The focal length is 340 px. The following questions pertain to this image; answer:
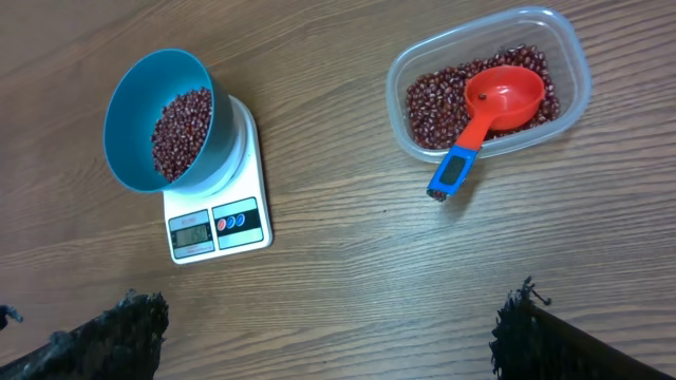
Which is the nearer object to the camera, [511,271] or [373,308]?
[511,271]

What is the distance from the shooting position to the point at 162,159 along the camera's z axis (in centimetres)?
43.3

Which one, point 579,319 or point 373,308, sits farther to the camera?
point 373,308

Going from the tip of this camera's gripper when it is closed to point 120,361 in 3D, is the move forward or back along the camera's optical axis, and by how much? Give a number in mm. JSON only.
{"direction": "back", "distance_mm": 18}

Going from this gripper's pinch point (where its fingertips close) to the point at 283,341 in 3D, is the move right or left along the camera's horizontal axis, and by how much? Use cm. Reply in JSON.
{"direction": "left", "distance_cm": 6.0}

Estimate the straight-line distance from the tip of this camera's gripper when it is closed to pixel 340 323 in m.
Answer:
0.308

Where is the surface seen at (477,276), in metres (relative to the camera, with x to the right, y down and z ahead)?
(0.142, 0.087, 0.338)

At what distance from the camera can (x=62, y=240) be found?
1.847 ft

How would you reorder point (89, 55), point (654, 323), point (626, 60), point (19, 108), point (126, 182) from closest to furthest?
point (654, 323) < point (626, 60) < point (126, 182) < point (89, 55) < point (19, 108)

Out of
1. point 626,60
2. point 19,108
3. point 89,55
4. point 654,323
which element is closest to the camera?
point 654,323

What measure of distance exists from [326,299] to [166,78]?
337mm

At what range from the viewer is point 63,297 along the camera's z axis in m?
0.542

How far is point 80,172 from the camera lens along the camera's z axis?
57.2 centimetres

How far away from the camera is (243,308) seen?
16.74 inches

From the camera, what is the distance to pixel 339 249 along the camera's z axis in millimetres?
393

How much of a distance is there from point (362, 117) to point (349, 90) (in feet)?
0.134

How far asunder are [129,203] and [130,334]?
20.36 inches

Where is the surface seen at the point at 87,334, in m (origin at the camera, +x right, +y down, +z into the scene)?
(-0.049, 0.029, 0.068)

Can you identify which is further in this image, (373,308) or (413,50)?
(373,308)

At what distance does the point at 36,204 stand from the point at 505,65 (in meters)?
0.758

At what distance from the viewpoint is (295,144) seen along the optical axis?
43.4 centimetres

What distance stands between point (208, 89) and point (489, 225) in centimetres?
36.8

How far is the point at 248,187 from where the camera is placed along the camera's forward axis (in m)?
0.422

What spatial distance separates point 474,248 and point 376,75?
0.738 feet

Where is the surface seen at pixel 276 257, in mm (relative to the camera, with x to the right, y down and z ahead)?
(-72, 84, 420)

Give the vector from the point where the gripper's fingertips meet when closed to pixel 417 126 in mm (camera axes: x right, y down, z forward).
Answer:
(83, -97, 248)

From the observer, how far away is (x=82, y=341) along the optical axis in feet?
0.215
